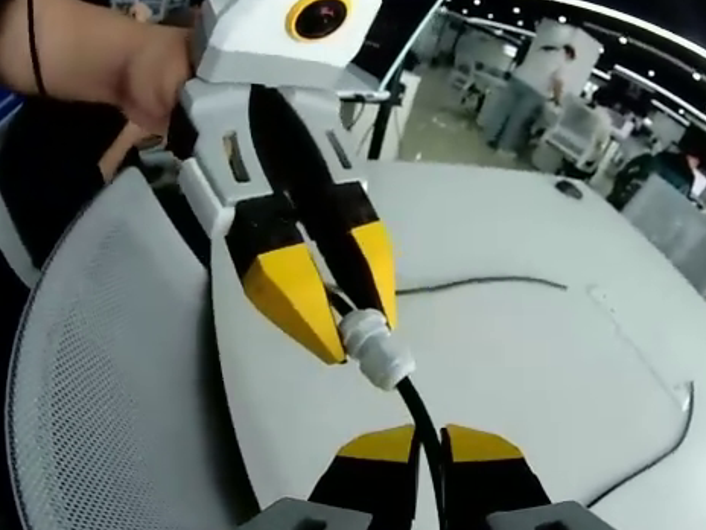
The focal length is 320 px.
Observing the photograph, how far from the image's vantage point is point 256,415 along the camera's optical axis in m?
0.26

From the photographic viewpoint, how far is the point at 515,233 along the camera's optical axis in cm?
55.8

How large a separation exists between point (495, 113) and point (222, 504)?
4020 mm

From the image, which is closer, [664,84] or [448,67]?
[664,84]

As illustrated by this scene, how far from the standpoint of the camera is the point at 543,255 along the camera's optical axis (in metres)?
0.52

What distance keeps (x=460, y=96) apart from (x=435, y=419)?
5.03 meters

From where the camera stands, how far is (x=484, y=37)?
156.97 inches

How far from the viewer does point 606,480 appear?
21.3 centimetres

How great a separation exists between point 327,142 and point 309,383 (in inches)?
8.78

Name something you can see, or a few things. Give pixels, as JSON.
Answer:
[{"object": "black cable", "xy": [416, 398]}]

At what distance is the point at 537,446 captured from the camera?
0.834ft

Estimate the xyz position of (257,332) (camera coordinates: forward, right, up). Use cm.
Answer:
(32.6, -10.2, -7.0)

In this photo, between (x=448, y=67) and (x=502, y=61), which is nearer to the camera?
(x=502, y=61)

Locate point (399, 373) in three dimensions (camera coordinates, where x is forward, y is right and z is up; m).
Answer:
(0.111, 0.016, -0.039)

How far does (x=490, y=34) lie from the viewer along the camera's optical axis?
3.92 meters

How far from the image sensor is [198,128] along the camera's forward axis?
0.12m

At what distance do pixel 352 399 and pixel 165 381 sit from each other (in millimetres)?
178

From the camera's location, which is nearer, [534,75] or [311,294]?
[311,294]
